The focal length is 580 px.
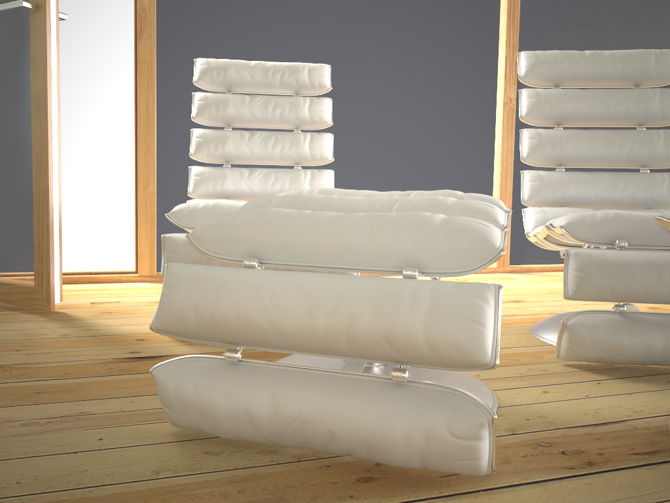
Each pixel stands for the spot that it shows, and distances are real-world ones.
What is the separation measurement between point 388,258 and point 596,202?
1297 mm

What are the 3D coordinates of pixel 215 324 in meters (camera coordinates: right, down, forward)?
(-0.19, 0.14, 0.92)

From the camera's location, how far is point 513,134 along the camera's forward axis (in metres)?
3.18

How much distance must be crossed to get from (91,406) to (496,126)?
8.58 feet

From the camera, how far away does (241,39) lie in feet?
8.96

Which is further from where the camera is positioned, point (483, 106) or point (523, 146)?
point (483, 106)

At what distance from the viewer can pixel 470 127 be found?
10.2ft

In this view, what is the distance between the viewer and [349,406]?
864 millimetres

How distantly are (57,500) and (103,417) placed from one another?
0.29m

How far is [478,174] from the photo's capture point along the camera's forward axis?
316 centimetres

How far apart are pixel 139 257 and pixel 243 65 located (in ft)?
3.24

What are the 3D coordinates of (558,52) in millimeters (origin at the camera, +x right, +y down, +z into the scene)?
(813, -662, 2111)

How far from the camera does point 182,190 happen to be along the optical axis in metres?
2.70

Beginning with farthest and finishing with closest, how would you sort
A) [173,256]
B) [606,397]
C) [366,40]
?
1. [366,40]
2. [173,256]
3. [606,397]

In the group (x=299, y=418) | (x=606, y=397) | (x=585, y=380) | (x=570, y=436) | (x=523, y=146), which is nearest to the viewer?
(x=299, y=418)

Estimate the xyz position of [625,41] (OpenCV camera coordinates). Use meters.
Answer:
(1.69, -1.12, 3.38)

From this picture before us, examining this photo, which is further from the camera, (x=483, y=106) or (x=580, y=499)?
(x=483, y=106)

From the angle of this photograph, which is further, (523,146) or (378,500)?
(523,146)

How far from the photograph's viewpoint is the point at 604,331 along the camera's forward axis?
141 centimetres

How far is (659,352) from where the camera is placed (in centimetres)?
139

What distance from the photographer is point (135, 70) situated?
103 inches

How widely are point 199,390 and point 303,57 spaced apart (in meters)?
2.19

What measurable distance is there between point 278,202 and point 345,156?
1.77 metres
